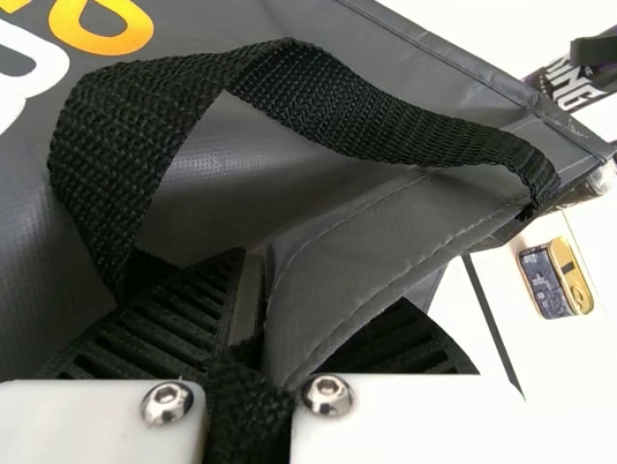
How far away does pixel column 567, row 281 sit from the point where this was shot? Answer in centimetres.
About 62.8 centimetres from the camera.

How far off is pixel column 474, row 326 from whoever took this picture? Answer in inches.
Close to 19.3 inches.

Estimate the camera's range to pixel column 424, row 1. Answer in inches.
Close to 20.3 inches.

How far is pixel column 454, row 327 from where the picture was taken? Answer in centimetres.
I'd estimate 47.6 centimetres.

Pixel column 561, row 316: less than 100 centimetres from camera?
Yep.

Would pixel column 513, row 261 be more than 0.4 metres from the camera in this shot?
Yep.

